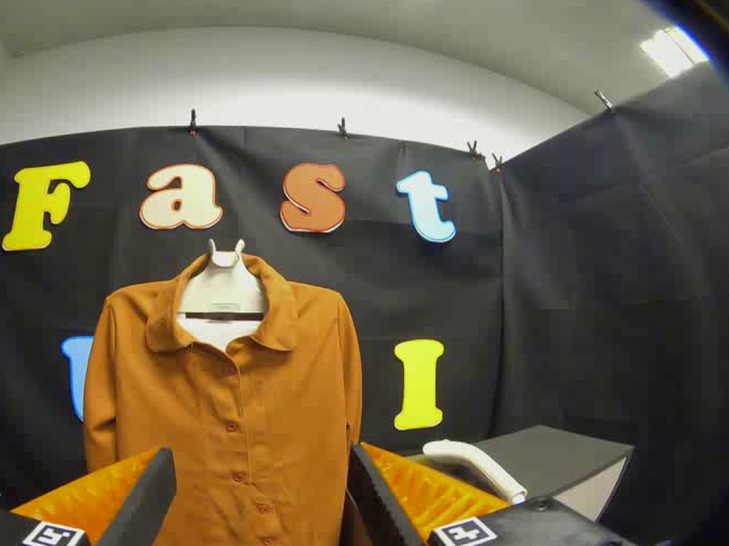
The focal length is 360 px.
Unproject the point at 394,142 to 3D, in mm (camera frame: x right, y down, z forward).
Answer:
(141, -565, 1321)

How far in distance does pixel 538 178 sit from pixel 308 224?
97.5cm

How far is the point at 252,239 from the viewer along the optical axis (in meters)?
0.989

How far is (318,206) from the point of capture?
43.13 inches

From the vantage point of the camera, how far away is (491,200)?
1425 millimetres

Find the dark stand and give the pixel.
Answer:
[563,455]

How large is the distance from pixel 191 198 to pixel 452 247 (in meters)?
0.871

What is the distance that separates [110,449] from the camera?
1.235ft

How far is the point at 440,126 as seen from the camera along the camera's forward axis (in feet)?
6.487

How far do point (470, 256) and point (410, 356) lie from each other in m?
0.474

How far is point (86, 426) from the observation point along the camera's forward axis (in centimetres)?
37.6

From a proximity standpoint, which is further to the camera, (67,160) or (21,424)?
(67,160)

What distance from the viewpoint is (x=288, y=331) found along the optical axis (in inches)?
20.67

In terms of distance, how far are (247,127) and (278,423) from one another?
106.5 centimetres

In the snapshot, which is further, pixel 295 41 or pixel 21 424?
pixel 295 41

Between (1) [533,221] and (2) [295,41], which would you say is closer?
(1) [533,221]

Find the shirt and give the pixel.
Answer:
(233, 438)

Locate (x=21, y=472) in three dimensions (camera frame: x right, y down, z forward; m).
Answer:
(-0.919, 0.660, 0.523)

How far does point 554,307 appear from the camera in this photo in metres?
1.176
